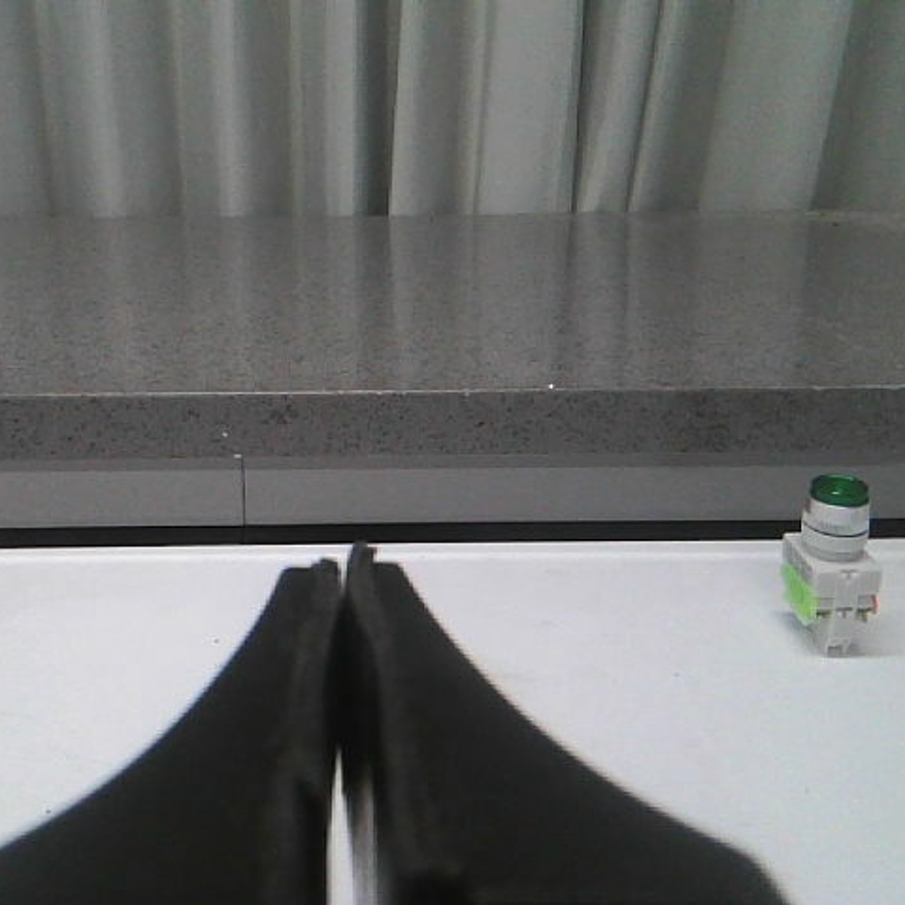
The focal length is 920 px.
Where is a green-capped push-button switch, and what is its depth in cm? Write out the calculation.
Position in the image: (832, 591)
Endpoints: (817, 475), (843, 652)
Span in the image = sqrt((843 - 817)^2 + (652 - 475)^2) = 179 px
True span ≈ 8.4 cm
Distance = focal length * true span / span in the image = 920 * 8.4 / 179 = 43.2 cm
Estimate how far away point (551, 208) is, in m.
1.081
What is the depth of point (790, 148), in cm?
109.4
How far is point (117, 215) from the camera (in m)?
1.099
